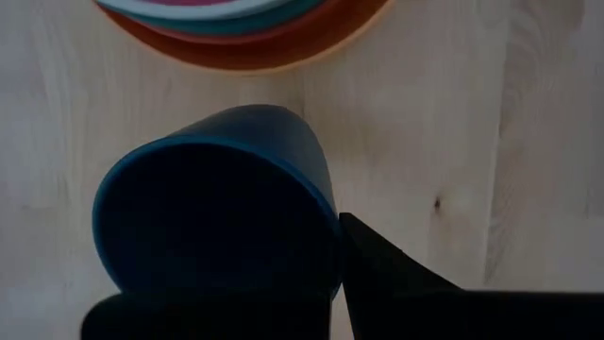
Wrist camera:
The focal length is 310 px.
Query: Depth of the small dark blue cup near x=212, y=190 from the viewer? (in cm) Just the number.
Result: 15.6
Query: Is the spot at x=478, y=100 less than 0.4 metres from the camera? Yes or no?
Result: yes
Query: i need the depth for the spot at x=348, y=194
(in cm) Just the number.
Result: 21.4
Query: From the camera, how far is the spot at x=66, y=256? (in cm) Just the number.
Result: 23.4
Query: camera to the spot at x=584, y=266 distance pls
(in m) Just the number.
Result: 0.219
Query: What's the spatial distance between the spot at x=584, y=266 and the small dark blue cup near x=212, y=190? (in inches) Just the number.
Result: 10.4
